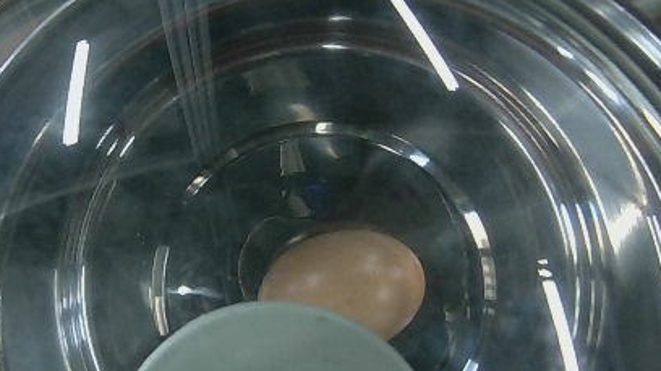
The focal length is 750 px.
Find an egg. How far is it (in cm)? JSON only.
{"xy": [362, 274], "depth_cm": 26.3}
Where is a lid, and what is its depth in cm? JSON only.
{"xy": [206, 96], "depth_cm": 25.8}
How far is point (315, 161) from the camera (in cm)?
28.4
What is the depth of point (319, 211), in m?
0.289
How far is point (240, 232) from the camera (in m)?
0.291
